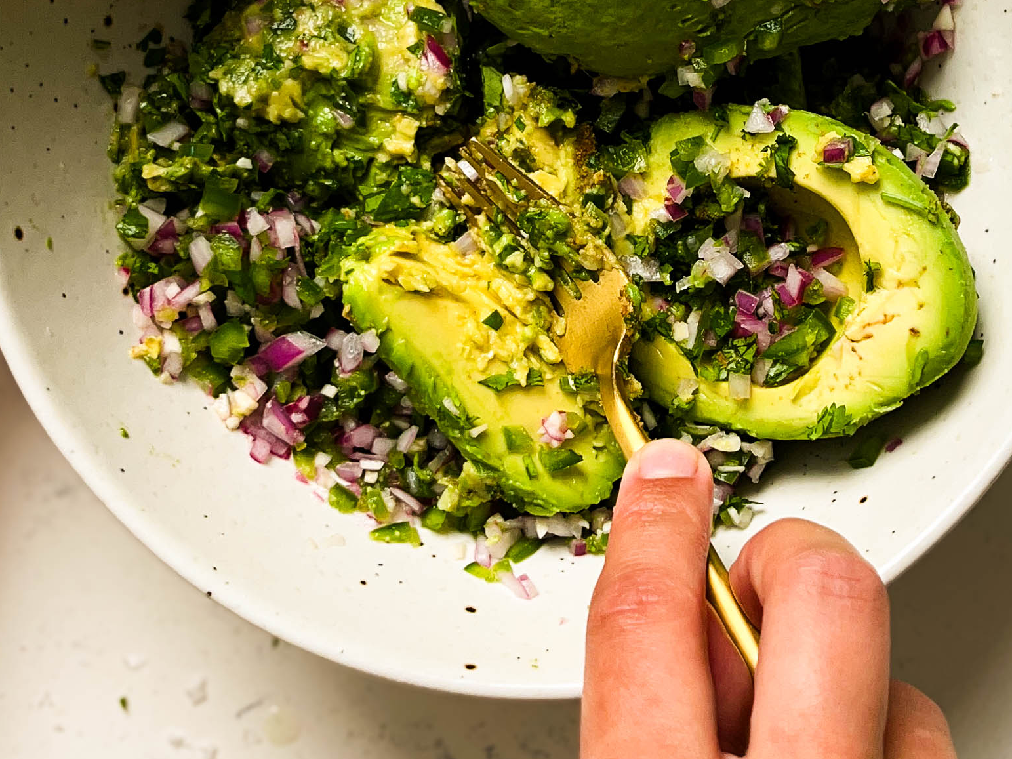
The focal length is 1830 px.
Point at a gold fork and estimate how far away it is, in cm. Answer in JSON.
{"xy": [589, 344], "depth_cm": 19.0}
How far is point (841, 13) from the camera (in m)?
0.190
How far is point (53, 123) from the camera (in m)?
0.192
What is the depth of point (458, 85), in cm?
19.7
